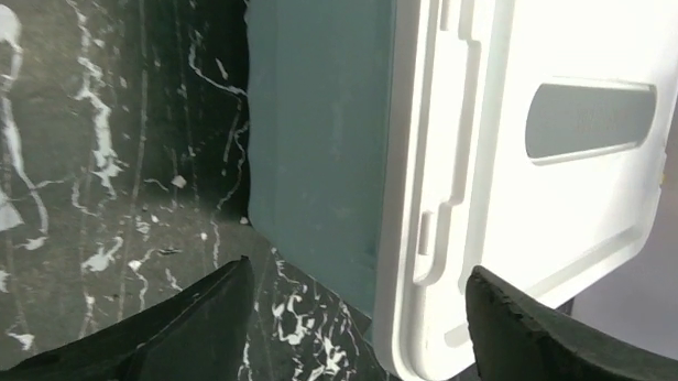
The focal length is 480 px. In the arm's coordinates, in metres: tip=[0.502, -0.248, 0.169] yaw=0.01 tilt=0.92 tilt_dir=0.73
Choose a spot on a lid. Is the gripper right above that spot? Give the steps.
Lid: at (532, 113)
Spot straight below the gripper: (161, 182)
Offset right in the image ~ 0.086 m
Offset up in the image ~ 0.041 m
Image right, in the arm's axes = (cos(yaw), sin(yaw)) = (cos(0.01), sin(0.01)) = (1.000, 0.010)
Image up, in the arm's axes = (-sin(yaw), cos(yaw)) = (-0.010, 1.000)
Move = offset right * image right + offset up * image up = 0.086 * (1.000, 0.010) + 0.041 * (-0.010, 1.000) = (0.086, 0.042) m
Goal = tip + move = (0.502, -0.248) + (0.086, 0.042) = (0.588, -0.206) m
Length of the move = sqrt(0.086**2 + 0.042**2) = 0.096 m
Lined up (within 0.02 m)? 0.096 >= 0.02, so no
